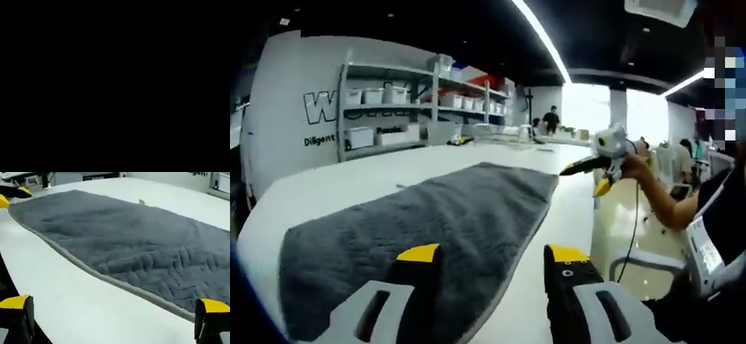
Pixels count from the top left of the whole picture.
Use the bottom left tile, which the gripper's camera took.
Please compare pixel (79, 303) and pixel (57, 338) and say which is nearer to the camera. Pixel (57, 338) is closer to the camera.
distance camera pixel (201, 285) 0.180 m or so.
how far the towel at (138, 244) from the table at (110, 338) My estimate is 0.174 m.
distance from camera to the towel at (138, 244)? 0.261 m or so.
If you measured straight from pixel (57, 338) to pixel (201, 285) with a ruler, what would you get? Looks like 0.187 m.
